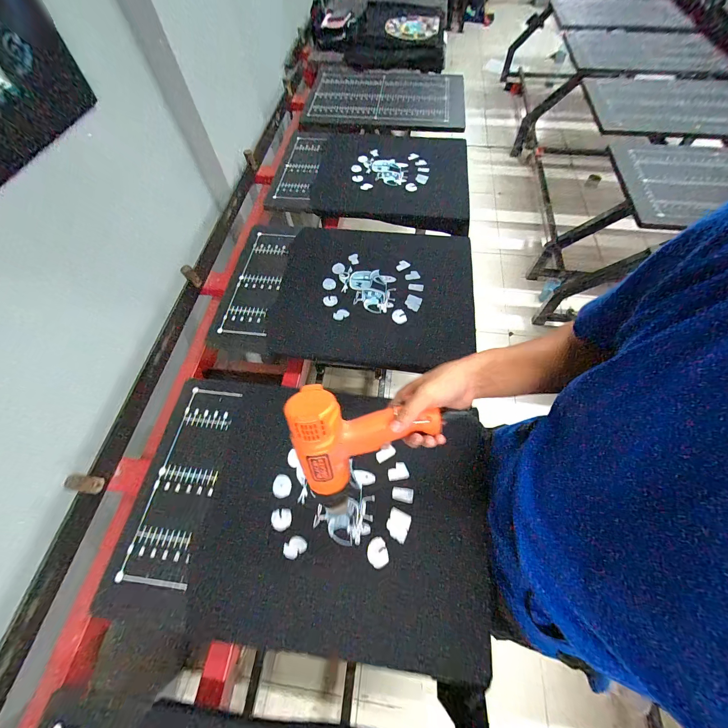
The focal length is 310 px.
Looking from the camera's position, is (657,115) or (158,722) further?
(657,115)

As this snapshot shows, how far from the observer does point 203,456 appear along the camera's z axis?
0.574 m

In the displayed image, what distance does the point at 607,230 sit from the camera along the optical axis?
1.968 m

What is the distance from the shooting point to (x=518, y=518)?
1.393 ft

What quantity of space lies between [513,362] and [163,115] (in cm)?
98.8

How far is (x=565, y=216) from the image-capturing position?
7.393 ft

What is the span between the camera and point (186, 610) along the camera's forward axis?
0.465 m

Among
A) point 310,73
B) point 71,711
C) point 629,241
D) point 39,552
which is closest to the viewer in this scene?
point 71,711

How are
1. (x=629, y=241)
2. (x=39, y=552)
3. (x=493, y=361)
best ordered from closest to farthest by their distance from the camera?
1. (x=493, y=361)
2. (x=39, y=552)
3. (x=629, y=241)

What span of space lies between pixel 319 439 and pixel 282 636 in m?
0.315

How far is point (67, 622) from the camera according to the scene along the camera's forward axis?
1.651 ft

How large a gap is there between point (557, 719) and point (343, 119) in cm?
229.3

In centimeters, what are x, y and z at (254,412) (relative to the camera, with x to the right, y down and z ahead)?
(-21.8, 9.7, 61.3)

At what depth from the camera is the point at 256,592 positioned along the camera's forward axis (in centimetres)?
46.4

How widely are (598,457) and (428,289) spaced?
0.488m

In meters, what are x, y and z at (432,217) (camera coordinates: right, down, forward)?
(0.246, -0.524, 1.101)

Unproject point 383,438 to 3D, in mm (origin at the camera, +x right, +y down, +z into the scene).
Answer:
(25, 93, 387)

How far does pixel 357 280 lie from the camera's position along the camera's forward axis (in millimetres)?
771

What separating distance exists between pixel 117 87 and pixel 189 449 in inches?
32.47

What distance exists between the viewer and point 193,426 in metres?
0.596

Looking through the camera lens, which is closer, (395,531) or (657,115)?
(395,531)

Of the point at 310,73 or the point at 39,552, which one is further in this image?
the point at 310,73

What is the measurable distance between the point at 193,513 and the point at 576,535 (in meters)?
0.577
